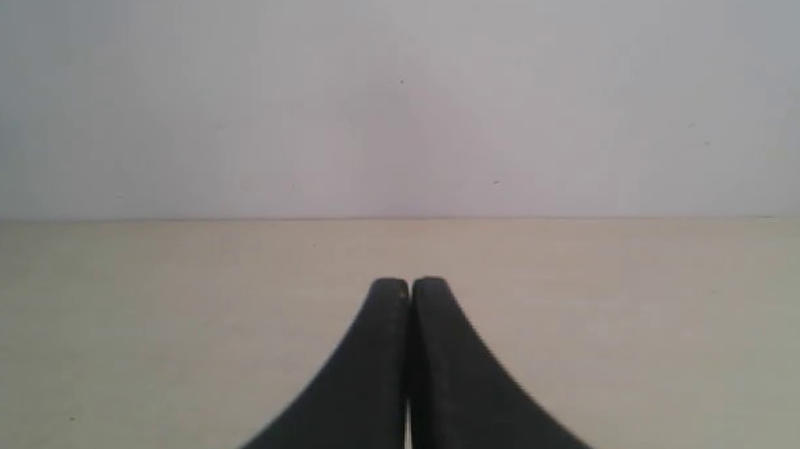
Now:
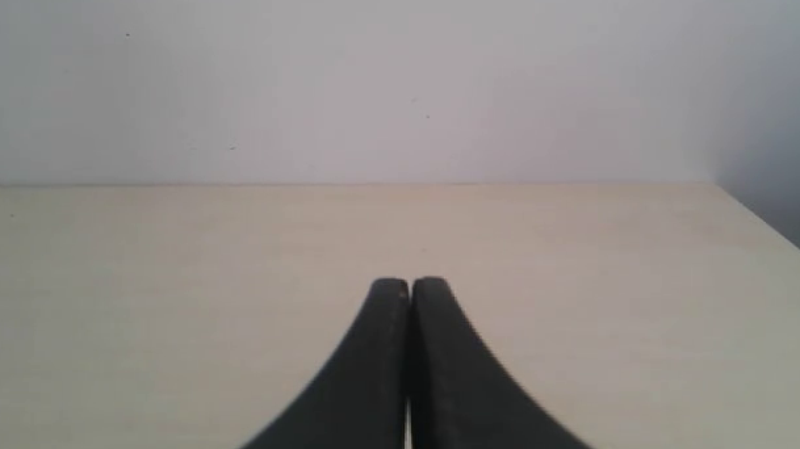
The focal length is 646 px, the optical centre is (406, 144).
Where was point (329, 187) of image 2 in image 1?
[601, 221]
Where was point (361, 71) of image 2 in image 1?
[633, 100]
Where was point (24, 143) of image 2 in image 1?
[327, 182]
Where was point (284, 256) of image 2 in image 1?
[562, 292]
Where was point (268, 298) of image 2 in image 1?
[551, 335]
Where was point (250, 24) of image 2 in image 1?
[517, 62]
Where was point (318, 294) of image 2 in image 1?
[603, 334]
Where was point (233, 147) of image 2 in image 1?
[503, 182]
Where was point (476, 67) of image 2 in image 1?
[770, 87]
